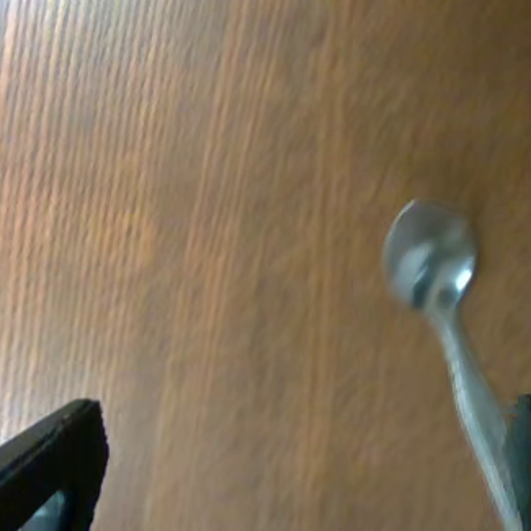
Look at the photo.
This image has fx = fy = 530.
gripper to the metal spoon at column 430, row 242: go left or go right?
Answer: Right.
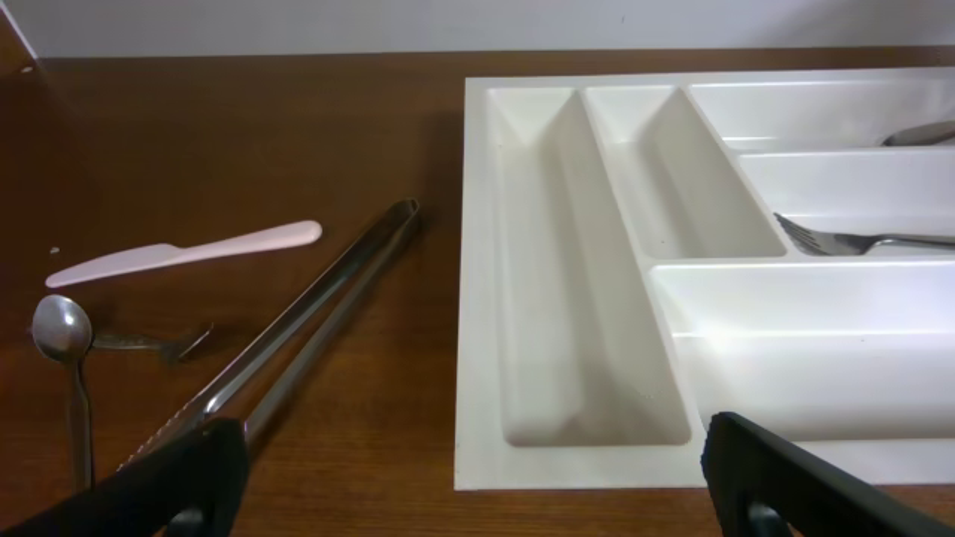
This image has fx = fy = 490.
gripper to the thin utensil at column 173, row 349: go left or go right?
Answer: Left.
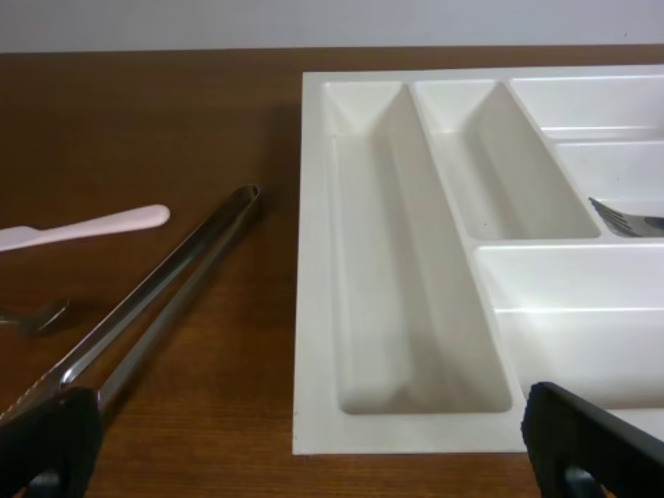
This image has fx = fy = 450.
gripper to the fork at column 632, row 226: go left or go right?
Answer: Right.
